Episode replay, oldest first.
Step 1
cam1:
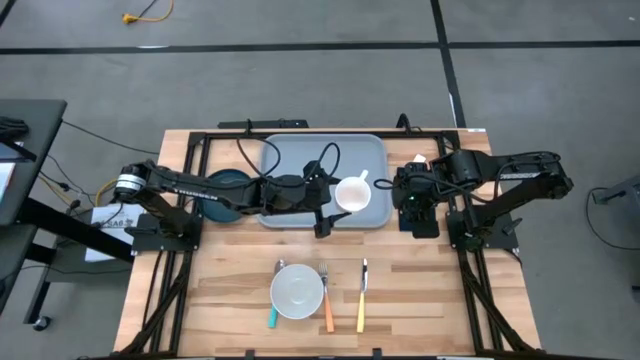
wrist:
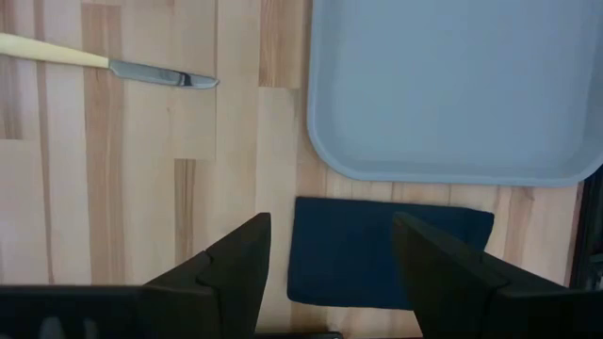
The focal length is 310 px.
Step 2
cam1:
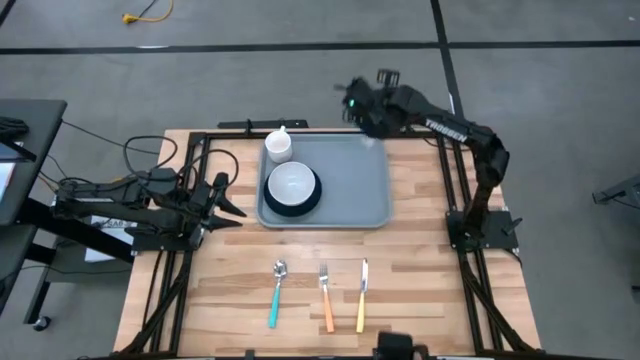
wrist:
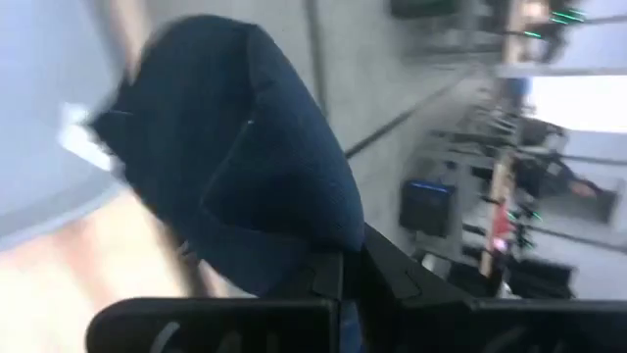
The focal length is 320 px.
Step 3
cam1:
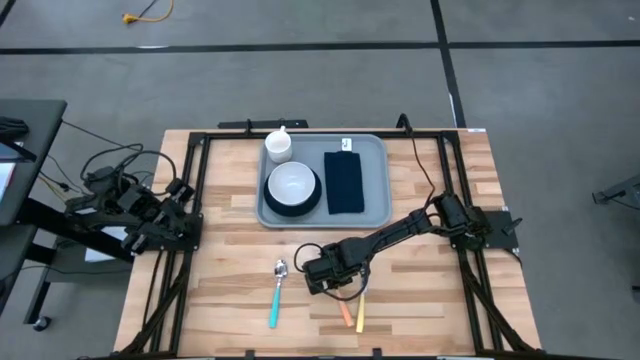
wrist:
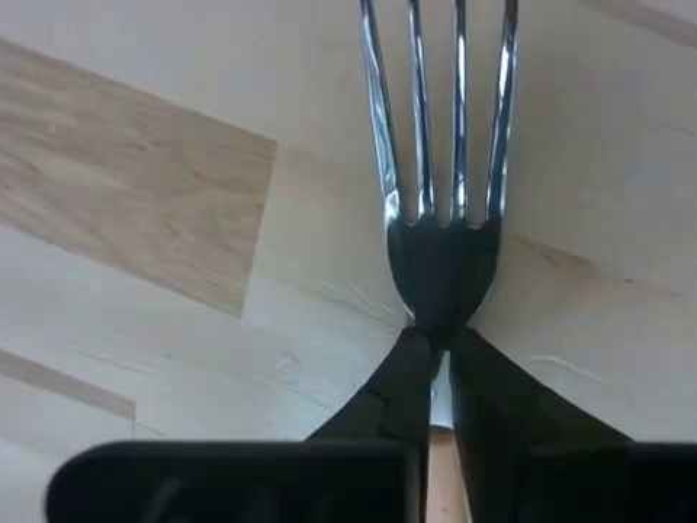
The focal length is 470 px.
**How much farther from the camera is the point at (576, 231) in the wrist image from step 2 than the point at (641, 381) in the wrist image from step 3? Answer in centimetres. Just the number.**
292.5

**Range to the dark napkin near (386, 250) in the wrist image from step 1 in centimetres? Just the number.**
35.0

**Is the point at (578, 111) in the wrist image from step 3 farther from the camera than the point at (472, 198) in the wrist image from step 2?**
No

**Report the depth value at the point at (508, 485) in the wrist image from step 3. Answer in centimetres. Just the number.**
6.2

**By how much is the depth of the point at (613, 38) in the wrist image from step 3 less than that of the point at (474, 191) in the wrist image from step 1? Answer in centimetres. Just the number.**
29.8

